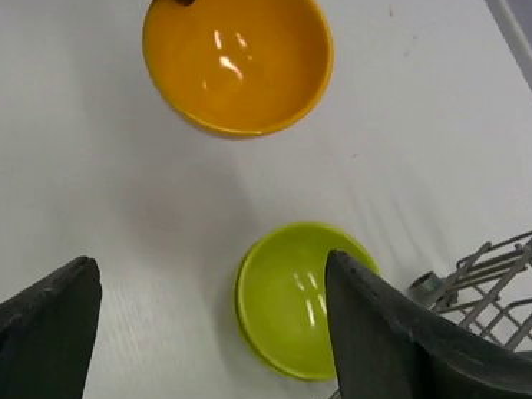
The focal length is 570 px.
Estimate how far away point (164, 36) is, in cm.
33.2
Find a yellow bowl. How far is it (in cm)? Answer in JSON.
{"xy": [237, 59], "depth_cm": 36.3}
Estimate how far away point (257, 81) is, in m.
0.358
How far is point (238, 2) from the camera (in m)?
0.352
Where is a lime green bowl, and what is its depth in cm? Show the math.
Position in the image: (281, 313)
Edge pixels: (269, 366), (325, 225)
Size in pixels = √((325 - 269)² + (366 - 225)²) = 152 px
Actual size ≈ 11.0 cm
Depth = focal length × actual size / size in pixels = 570 × 11.0 / 152 = 41.2 cm
